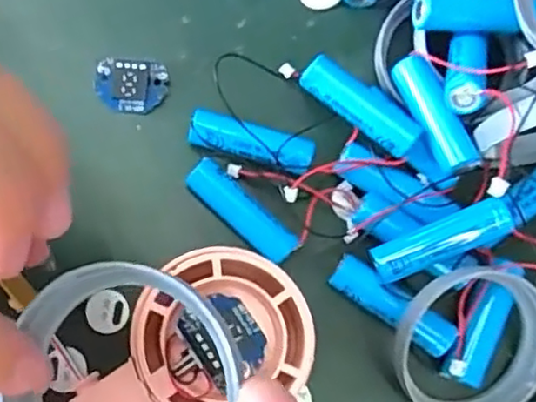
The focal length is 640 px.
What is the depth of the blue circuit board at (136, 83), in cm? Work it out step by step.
Edges: (94, 85), (170, 85)
Actual size ≈ 3.1 cm
Size in pixels = 170 − 94 = 76 px
Depth = focal length × actual size ÷ size in pixels = 640 × 3.1 ÷ 76 = 26.1 cm
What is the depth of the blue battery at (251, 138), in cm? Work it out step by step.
Edges: (189, 125), (313, 160)
Actual size ≈ 5.1 cm
Size in pixels = √((313 − 189)² + (160 − 125)²) = 129 px
Depth = focal length × actual size ÷ size in pixels = 640 × 5.1 ÷ 129 = 25.3 cm
